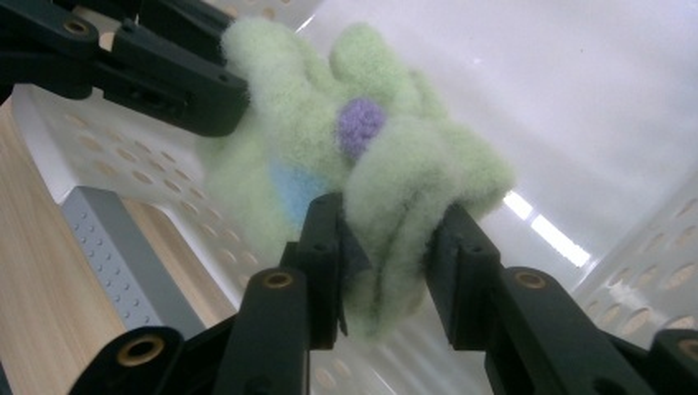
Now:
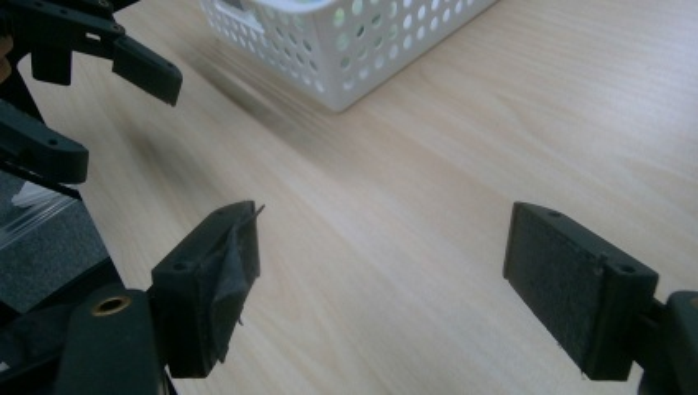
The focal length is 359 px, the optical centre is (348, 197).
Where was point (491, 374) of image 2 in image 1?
out of view
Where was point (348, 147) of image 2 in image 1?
out of view
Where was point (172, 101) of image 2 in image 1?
moved
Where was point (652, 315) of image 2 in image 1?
on the gripper
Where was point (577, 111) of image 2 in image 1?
out of view
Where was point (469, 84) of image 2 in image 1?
out of view
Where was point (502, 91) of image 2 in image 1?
out of view
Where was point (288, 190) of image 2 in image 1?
out of view
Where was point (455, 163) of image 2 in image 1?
out of view
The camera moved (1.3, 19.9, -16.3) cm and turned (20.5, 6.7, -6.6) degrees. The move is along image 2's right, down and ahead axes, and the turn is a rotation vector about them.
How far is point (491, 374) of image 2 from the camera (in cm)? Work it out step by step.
Match in image 1: out of view, so can't triangulate
Depth by eye ≈ 15.3 cm
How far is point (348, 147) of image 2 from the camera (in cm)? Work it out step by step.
Match in image 1: out of view, so can't triangulate
Depth by eye ≈ 24.3 cm
